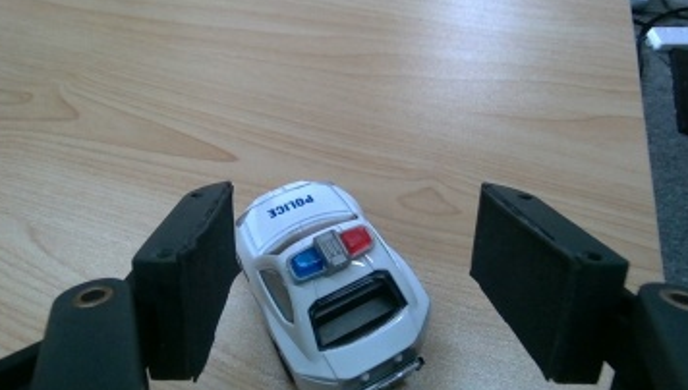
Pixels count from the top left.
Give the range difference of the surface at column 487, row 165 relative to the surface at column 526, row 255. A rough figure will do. 8 centimeters.
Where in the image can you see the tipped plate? No tipped plate visible.
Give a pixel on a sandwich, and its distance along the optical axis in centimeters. Not found.
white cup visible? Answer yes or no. No.
